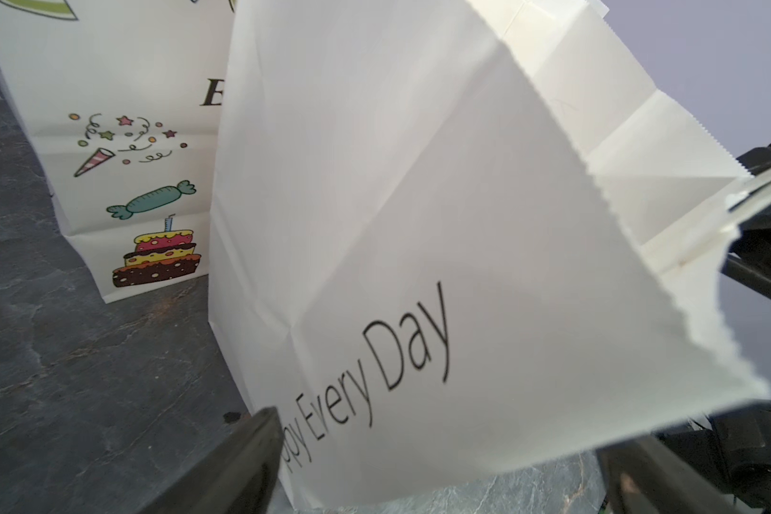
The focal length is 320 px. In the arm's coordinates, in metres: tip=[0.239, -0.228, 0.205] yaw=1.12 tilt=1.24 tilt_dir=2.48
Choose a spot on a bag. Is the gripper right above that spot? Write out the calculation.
Bag: pixel (106, 40)
Going straight down, the gripper lands at: (294, 489)
Offset right in the image ≈ -0.132 m
Offset up in the image ≈ 0.102 m
Image right, in the arm's axes = (cos(yaw), sin(yaw)) = (cos(1.12), sin(1.12)) = (0.436, 0.900)
Image up, in the arm's axes = (-sin(yaw), cos(yaw)) = (-0.900, 0.436)
Move = offset right · image right + offset up · image up = -0.132 · (0.436, 0.900) + 0.102 · (-0.900, 0.436) = (-0.149, -0.074) m
Goal = tip + move = (0.239, -0.228) + (-0.149, -0.074) = (0.090, -0.302) m
Length of the move = √((-0.149)² + (-0.074)²) = 0.166 m
Lined up (within 0.02 m)? 0.166 ≥ 0.02, so no
